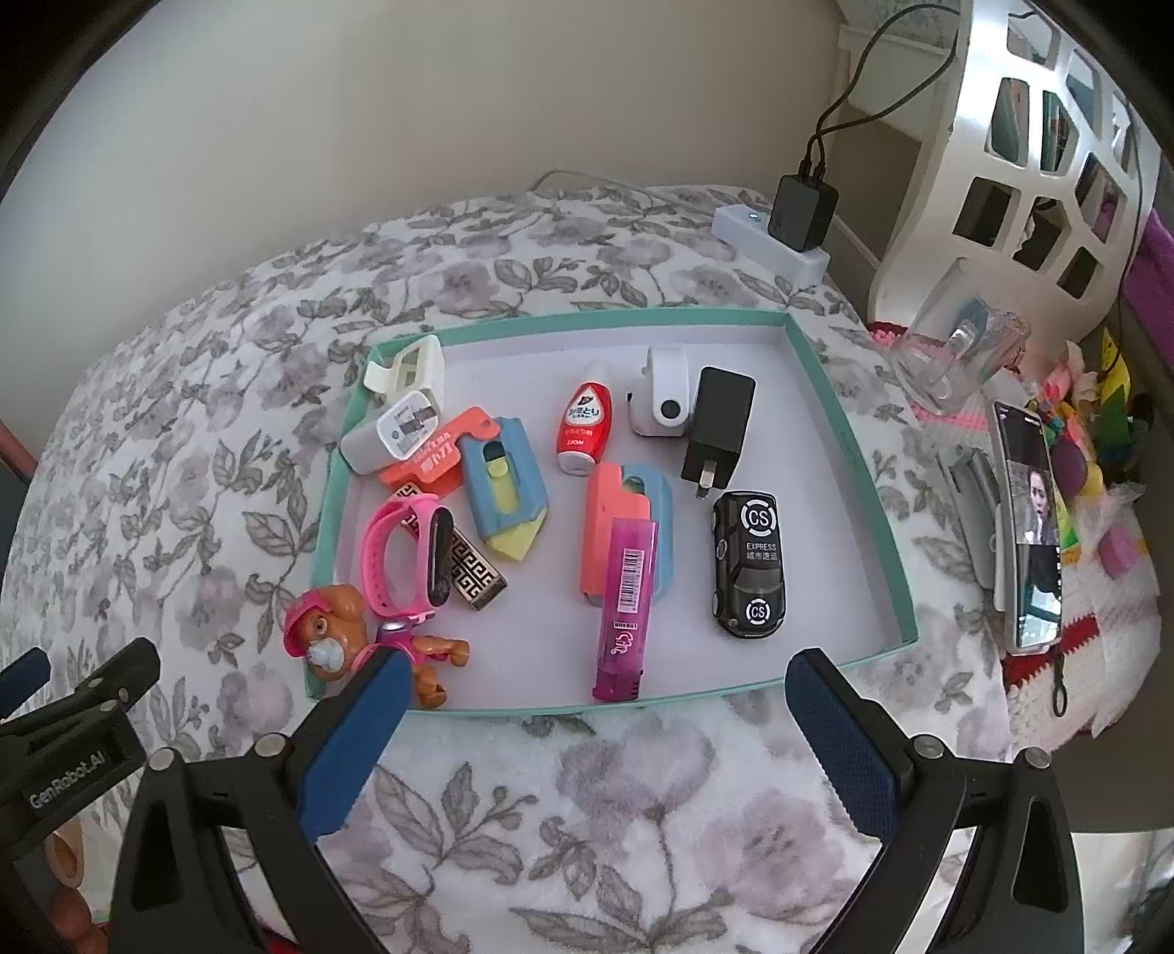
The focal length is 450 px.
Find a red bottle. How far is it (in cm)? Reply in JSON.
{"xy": [582, 426], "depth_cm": 23.8}
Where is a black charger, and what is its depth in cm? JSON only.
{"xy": [720, 429], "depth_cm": 21.4}
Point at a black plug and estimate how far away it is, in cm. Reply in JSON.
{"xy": [796, 215], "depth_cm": 29.4}
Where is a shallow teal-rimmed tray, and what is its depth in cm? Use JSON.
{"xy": [859, 472], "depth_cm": 22.3}
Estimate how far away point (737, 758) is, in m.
0.180
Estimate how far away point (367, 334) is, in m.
0.306
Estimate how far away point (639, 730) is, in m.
0.189
